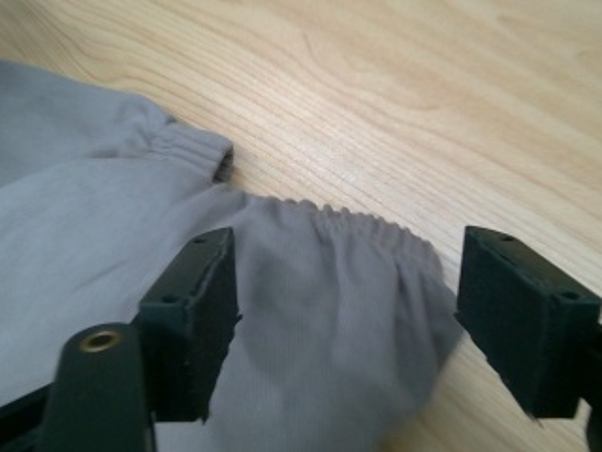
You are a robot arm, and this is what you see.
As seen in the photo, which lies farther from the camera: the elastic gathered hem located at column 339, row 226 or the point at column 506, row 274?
elastic gathered hem located at column 339, row 226
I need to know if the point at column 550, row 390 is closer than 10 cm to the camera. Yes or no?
Yes
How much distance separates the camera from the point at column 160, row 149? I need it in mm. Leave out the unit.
183
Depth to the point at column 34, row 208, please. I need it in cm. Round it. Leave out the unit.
17
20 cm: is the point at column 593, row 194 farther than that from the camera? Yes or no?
No
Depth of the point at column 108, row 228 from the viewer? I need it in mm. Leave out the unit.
168
